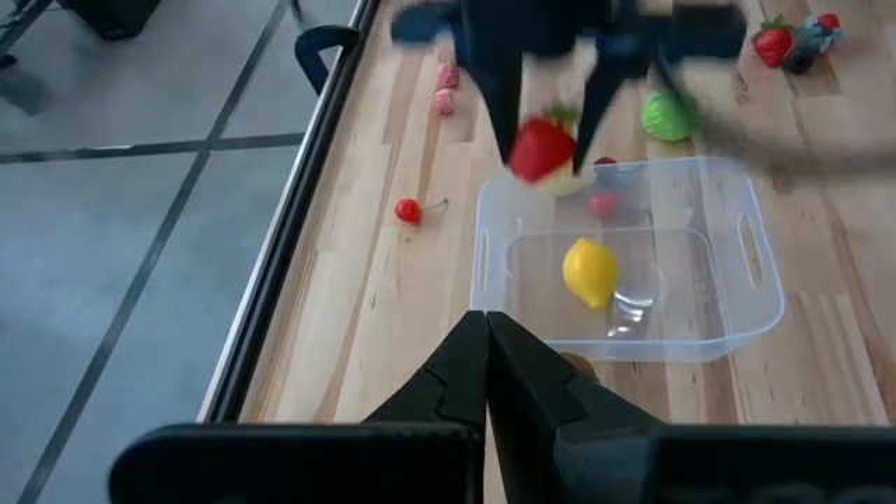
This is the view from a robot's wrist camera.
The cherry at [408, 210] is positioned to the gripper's left.
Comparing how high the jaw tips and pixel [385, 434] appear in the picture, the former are higher.
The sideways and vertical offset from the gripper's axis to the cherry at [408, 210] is 0.055m left and 0.056m down.
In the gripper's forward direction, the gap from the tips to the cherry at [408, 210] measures 0.345m.
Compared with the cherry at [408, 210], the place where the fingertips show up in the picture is lower.
